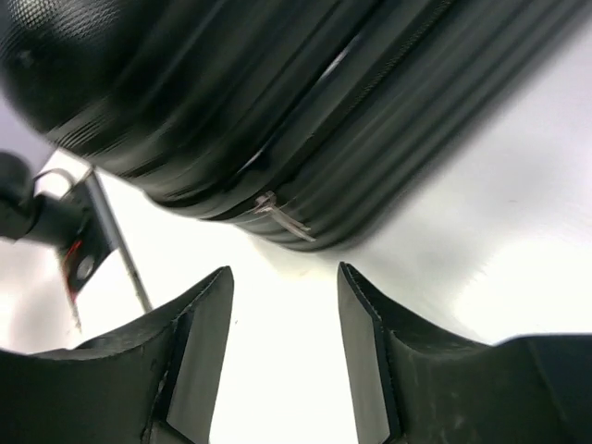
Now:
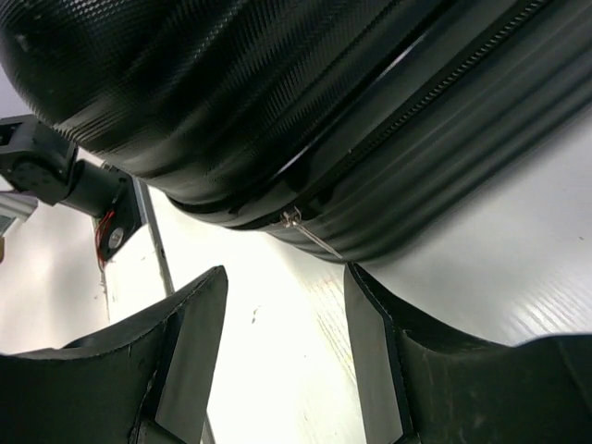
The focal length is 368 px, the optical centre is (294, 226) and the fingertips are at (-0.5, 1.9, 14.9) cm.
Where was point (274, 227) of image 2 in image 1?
[248, 216]
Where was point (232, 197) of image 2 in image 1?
[210, 189]
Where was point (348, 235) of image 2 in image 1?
[317, 219]
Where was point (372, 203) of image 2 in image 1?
[333, 191]
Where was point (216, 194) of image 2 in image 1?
[196, 187]
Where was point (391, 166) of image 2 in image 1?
[344, 153]
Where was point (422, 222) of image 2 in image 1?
[378, 205]
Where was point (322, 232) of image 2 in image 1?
[298, 216]
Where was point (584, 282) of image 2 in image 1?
[523, 261]
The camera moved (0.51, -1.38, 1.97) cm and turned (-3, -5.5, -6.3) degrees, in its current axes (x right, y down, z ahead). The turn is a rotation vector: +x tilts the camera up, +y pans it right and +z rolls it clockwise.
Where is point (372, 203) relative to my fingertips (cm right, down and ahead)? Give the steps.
Match in image 1: (333, 191)
Lens distortion: small
Without the rotation = (333, 191) rotated by (3, 5.5, 6.3) degrees = (374, 177)
Shift in y = 177 - 203 = -26 px
Pixels from centre = 177 - 226 = -49 px
Depth = (focal length * move down - pixels from centre * move ahead) / shift = (368 * (-1.38) - (-49) * 1.97) / (-26) = (-507.84 - (-96.53)) / (-26) = -411.31 / (-26) = 15.8 cm
Right of the camera = (x - centre x) * depth / focal length = (372 - 294) * 15.8 / 368 = 3.3 cm
Down from the camera = (y - centre y) * depth / focal length = (203 - 226) * 15.8 / 368 = -1.0 cm
From the fingertips = (right, down, depth) - fingertips = (3.3, -1.0, 15.8) - (-0.5, 1.9, 14.9) = (3.8, -2.9, 0.9) cm
Would closing now pinch that exact spot? no
